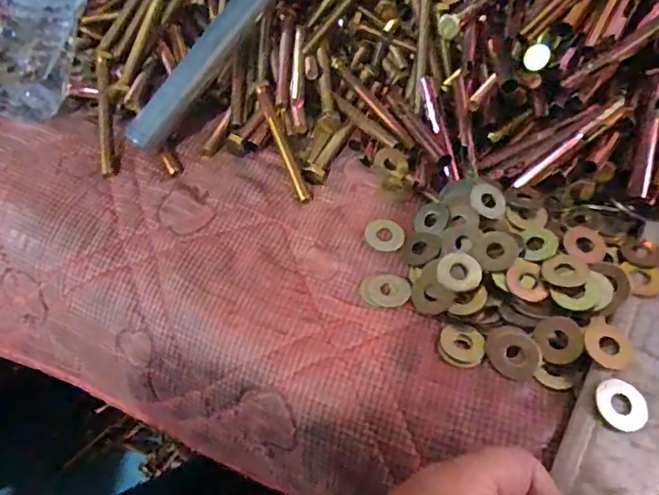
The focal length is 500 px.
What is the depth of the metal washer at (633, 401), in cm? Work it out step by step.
Edge pixels: (621, 379), (622, 432)
Physical size ≈ 2.5 cm
Apparent size = √((622 − 621)² + (432 − 379)²) = 53 px
Distance from the camera = focal length × physical size / apparent size = 500 × 2.5 / 53 = 23.6 cm
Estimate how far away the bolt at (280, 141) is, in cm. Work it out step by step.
Edge pixels: (258, 81), (306, 202)
Physical size ≈ 9.4 cm
Apparent size = √((306 − 258)² + (202 − 81)²) = 130 px
Distance from the camera = focal length × physical size / apparent size = 500 × 9.4 / 130 = 36.2 cm
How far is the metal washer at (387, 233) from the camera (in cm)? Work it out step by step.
Edge pixels: (364, 235), (405, 235)
Physical size ≈ 2.6 cm
Apparent size = 405 − 364 = 41 px
Distance from the camera = focal length × physical size / apparent size = 500 × 2.6 / 41 = 31.7 cm
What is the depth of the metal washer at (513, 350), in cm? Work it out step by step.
Edge pixels: (485, 353), (541, 353)
Physical size ≈ 2.9 cm
Apparent size = 541 − 485 = 56 px
Distance from the camera = focal length × physical size / apparent size = 500 × 2.9 / 56 = 25.9 cm
